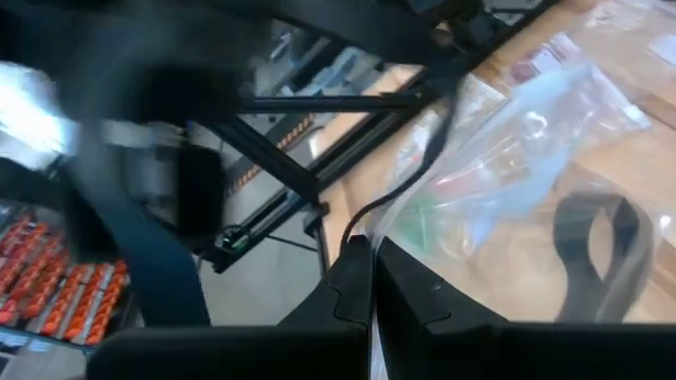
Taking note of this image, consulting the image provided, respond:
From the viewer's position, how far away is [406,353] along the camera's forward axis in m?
0.071

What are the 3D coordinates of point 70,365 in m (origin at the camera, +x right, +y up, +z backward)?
(-2.256, -1.482, -2.982)

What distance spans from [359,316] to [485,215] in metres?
0.357

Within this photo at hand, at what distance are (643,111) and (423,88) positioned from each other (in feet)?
0.929

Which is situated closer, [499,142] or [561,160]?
[561,160]

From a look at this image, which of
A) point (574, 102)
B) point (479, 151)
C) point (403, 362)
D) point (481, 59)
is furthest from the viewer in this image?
point (481, 59)

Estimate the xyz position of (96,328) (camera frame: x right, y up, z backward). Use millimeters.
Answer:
(-1960, -1128, -2864)

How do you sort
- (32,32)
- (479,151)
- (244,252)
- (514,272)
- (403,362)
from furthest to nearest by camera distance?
(244,252), (479,151), (514,272), (32,32), (403,362)

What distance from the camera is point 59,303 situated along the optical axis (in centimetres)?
281.6

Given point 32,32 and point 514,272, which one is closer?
point 32,32

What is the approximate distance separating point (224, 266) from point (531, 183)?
1.887ft

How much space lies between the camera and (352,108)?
1.779 ft

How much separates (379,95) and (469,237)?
0.890 ft

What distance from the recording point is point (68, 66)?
0.379 feet

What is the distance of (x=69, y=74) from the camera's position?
0.116 meters

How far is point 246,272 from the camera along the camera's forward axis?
229.5 cm

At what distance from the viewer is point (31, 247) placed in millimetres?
2898

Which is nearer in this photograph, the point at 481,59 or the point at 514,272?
the point at 514,272

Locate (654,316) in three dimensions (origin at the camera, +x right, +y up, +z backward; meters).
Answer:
(0.224, -0.090, -0.250)

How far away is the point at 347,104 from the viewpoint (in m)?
0.538

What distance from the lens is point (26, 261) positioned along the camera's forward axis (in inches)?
111.23

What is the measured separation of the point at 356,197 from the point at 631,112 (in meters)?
0.348

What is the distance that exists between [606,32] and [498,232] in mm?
264
